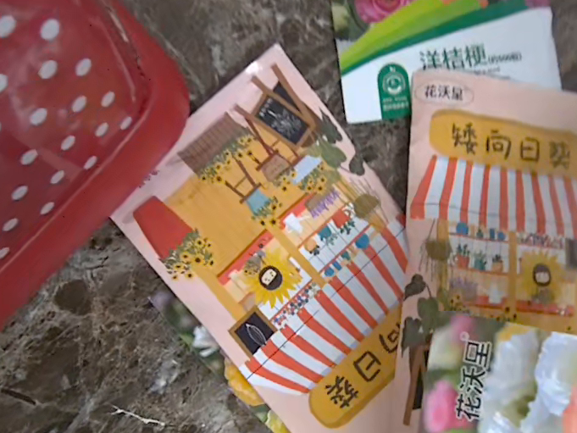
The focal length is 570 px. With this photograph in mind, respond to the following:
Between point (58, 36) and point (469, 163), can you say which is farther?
point (469, 163)

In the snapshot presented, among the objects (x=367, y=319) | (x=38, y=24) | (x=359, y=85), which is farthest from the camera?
(x=359, y=85)

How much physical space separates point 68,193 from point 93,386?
8.7 cm

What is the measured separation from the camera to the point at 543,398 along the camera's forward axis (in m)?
0.171

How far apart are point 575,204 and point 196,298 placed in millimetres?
198

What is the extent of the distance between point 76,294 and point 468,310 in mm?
189

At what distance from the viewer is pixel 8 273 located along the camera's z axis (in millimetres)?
250

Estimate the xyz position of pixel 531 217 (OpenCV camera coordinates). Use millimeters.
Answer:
(125, 1, 283)

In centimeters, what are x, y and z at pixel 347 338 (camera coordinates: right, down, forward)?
(2.9, 5.6, 26.7)

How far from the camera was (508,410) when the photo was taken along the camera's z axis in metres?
0.176

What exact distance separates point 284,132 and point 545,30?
14.8 centimetres

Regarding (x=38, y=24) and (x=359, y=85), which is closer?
(x=38, y=24)

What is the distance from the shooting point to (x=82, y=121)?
8.77 inches

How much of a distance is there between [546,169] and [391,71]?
9.3 cm

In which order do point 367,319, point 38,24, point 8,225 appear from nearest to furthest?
point 38,24, point 8,225, point 367,319

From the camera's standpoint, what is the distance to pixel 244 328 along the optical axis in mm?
272

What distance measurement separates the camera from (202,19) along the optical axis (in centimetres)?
31.0

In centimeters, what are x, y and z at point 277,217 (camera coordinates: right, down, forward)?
(-0.4, 0.2, 28.0)

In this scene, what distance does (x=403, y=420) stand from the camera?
0.257 m

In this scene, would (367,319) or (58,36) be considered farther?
(367,319)

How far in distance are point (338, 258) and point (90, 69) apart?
0.429 feet

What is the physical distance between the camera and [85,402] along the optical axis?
0.893 feet

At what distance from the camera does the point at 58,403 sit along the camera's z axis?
272 mm
